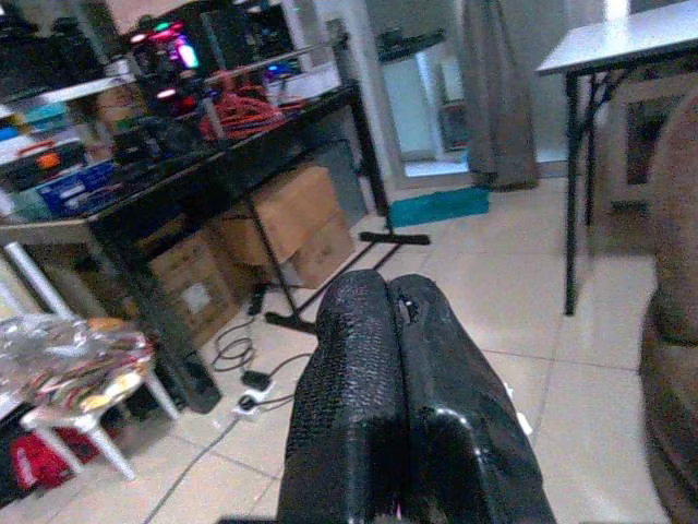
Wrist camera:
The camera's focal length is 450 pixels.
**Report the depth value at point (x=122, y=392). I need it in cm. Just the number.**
113.1

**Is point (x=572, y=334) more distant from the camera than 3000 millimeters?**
no

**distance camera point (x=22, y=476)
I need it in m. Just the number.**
1.179

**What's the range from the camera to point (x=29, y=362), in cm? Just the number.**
108.5

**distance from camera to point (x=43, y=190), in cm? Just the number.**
128.4

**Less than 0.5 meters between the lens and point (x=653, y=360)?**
no

